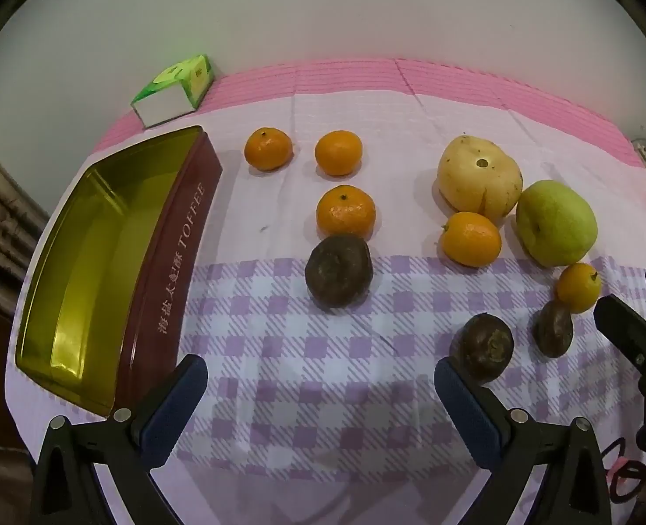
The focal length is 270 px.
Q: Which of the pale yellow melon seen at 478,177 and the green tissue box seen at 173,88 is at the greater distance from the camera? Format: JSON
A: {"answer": "green tissue box"}
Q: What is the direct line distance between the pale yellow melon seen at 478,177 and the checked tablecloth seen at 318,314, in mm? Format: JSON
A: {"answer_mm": 139}
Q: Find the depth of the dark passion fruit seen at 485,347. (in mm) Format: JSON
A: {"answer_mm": 118}
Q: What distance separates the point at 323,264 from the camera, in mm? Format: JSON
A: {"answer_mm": 148}
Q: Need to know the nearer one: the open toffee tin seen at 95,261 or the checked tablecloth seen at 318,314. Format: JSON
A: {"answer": "checked tablecloth"}
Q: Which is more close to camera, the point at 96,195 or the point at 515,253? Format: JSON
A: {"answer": "point at 515,253"}
